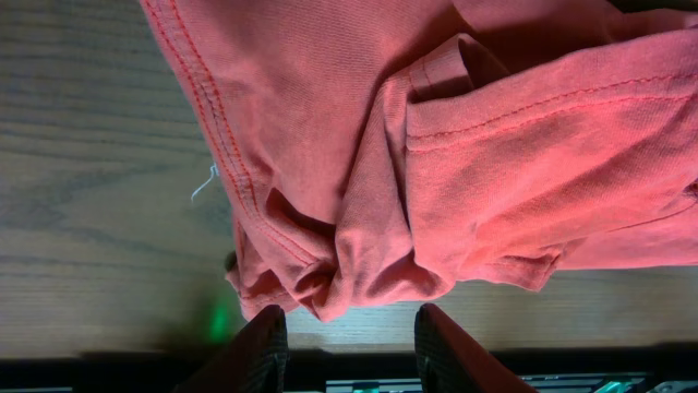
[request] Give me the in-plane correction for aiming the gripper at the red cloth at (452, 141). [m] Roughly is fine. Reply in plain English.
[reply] Move 0.04 meters to the right and 0.03 meters up.
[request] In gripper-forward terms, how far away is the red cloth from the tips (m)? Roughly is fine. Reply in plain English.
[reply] 0.06 meters from the fingertips.
